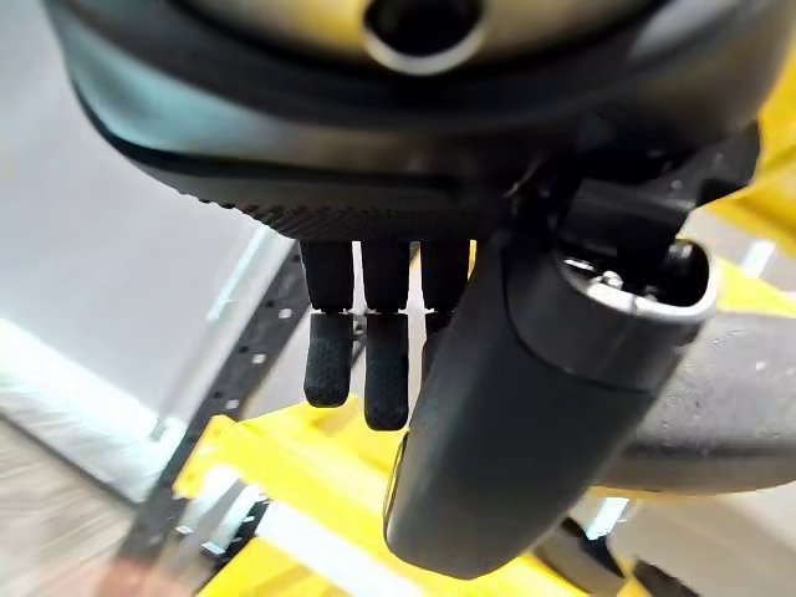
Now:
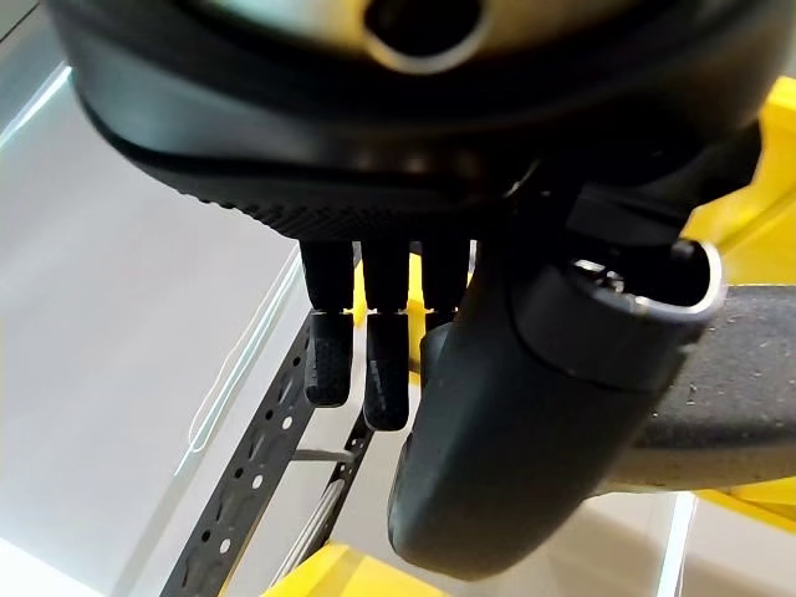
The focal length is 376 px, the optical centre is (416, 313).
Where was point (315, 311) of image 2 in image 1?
on the gripper
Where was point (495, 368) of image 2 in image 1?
on the gripper
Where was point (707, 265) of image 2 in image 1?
on the gripper
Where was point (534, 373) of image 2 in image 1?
on the gripper
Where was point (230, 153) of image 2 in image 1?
on the gripper
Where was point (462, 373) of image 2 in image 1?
on the gripper
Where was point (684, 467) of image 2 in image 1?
on the gripper
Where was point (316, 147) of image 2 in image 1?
on the gripper
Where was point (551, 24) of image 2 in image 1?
on the gripper
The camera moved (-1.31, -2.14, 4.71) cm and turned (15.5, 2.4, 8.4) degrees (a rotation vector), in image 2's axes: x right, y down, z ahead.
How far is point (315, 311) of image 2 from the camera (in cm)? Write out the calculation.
In image 1: it moves with the camera, so can't triangulate
Depth by eye ~ 13.9 cm
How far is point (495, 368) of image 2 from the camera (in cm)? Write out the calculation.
In image 1: it moves with the camera, so can't triangulate
Depth by eye ~ 6.4 cm
